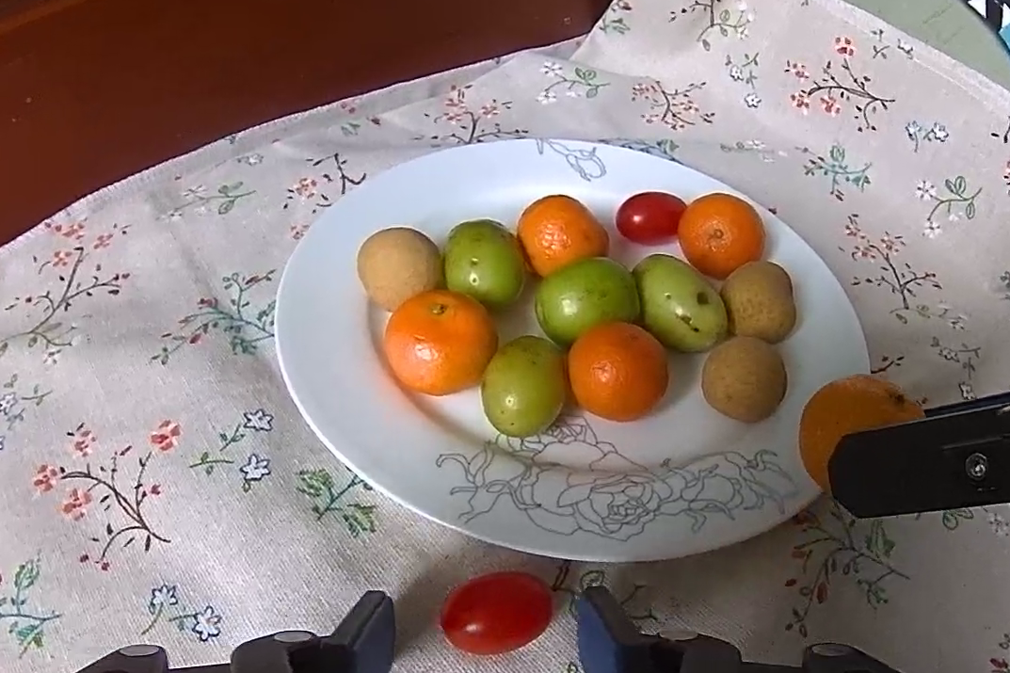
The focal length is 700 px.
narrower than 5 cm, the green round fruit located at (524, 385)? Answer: yep
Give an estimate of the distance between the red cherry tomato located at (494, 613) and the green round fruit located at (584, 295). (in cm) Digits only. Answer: 10.2
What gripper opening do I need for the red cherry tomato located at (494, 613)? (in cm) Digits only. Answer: 2.6
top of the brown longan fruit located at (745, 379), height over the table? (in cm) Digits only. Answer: 2.4
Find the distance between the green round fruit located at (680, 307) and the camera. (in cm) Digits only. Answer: 21.4
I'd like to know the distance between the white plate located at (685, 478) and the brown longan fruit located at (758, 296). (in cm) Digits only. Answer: 7.3
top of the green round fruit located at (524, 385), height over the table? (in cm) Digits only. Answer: 2.3
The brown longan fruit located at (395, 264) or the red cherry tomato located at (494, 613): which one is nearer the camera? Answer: red cherry tomato
